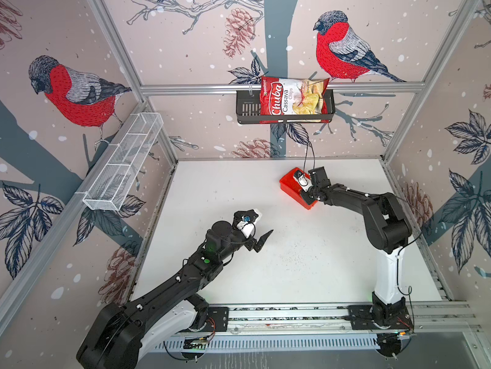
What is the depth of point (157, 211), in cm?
108.2
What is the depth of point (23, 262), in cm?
51.5
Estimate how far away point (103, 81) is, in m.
0.775
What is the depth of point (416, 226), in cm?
102.0
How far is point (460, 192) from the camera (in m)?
0.787
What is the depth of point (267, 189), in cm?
110.0
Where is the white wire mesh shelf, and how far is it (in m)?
(109, 191), 0.707 m
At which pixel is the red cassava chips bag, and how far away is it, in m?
(280, 96), 0.889 m
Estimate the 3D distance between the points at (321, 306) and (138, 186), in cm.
87.6
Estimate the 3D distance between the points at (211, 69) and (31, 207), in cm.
71.8
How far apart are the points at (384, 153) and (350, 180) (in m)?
0.283
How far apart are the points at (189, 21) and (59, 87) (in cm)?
45.9
